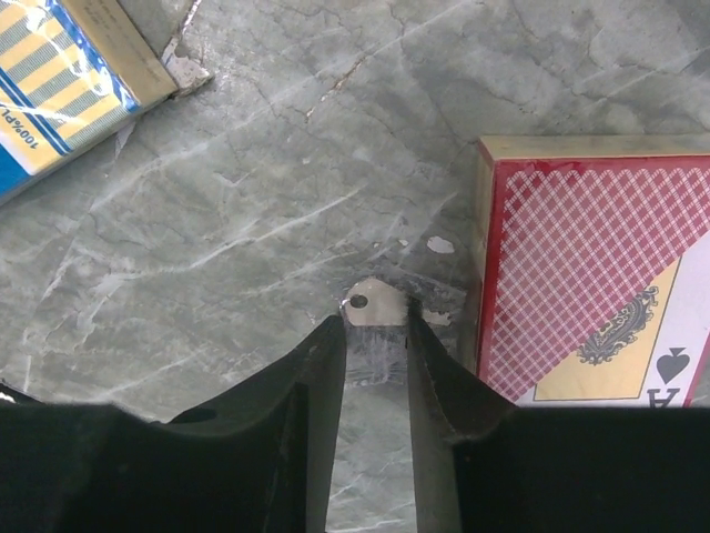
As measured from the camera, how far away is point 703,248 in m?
0.110

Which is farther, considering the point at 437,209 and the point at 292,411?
the point at 437,209

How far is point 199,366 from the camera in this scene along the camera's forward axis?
166 mm

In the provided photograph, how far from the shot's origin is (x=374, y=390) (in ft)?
0.547

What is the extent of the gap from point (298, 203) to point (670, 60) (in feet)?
0.328

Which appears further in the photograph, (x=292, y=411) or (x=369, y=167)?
(x=369, y=167)

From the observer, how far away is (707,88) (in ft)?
0.367

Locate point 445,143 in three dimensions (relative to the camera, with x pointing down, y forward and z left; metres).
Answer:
(-0.032, 0.123, -0.024)

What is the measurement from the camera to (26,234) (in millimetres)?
144

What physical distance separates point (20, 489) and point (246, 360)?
13.3 centimetres

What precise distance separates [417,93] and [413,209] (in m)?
0.031

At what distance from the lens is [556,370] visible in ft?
0.430

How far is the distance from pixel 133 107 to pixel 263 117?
0.098ft

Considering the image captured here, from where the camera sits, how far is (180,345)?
162mm

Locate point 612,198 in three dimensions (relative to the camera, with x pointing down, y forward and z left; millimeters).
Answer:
(-16, 106, -59)

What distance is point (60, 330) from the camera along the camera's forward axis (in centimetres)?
16.1

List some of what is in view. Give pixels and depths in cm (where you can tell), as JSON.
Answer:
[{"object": "red-backed card deck", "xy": [624, 279], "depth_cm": 11.5}, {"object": "small clear disc", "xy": [371, 303]}]

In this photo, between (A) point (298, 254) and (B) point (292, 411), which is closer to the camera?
(B) point (292, 411)
